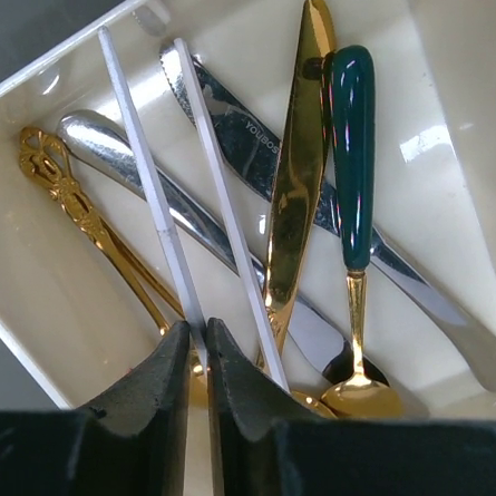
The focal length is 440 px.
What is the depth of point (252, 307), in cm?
18.9
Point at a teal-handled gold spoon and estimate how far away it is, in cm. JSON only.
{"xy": [349, 155], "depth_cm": 16.5}
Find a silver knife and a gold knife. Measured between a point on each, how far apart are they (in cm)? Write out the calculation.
Silver knife: at (232, 133), depth: about 17.0 cm
Gold knife: at (299, 166), depth: about 17.2 cm
Gap in the image plane: about 2.9 cm
Depth gap = 17.2 - 17.0 = 0.2 cm
Distance = sqrt(gap in the image plane^2 + depth gap^2) = sqrt(2.9^2 + 0.2^2) = 2.9 cm
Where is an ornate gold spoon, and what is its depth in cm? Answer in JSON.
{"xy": [77, 205], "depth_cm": 17.9}
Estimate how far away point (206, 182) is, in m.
0.180
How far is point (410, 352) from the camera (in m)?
0.213
